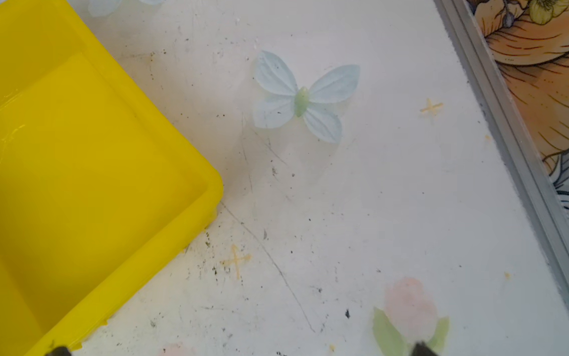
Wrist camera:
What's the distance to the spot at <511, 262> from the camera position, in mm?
309
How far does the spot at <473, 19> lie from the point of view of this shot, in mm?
452
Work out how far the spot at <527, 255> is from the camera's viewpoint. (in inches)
12.3
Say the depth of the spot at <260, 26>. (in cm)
36.0
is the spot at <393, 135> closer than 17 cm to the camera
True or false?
false
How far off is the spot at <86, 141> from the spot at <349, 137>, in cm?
24.9
